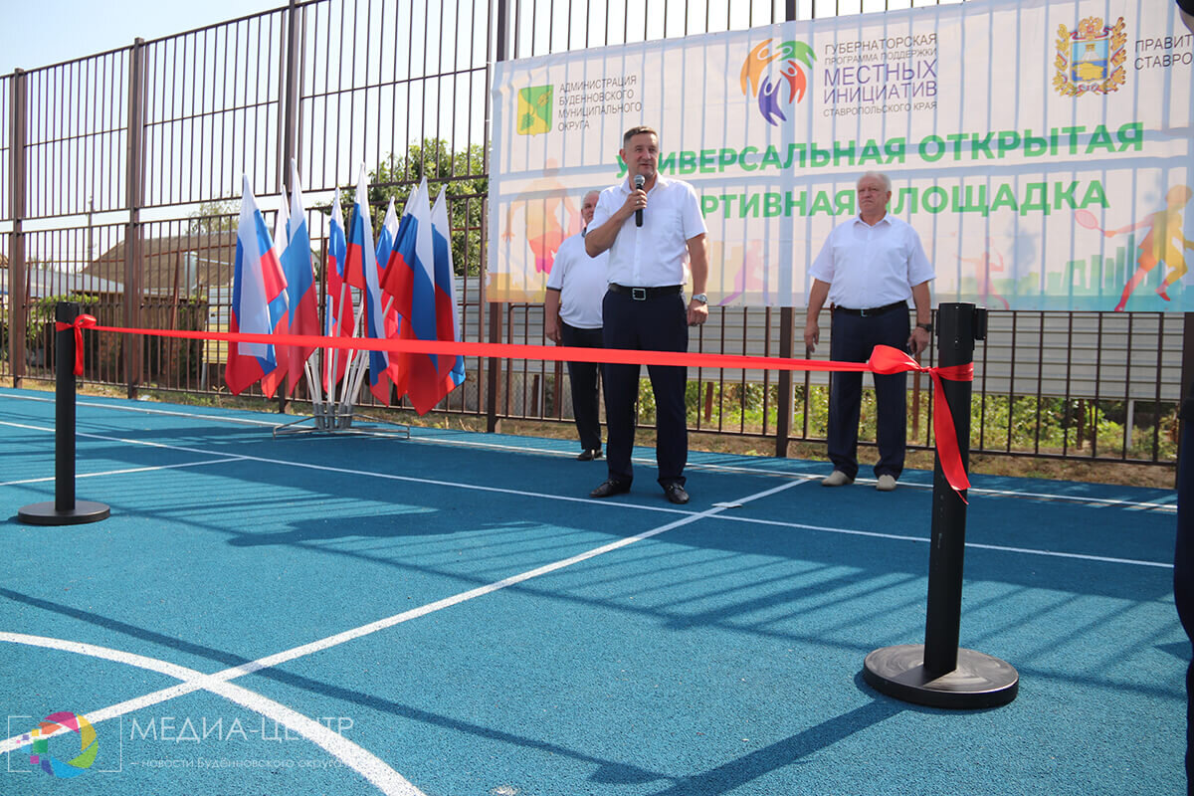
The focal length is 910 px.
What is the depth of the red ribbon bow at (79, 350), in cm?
397.5
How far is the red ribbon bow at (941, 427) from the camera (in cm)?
223.0
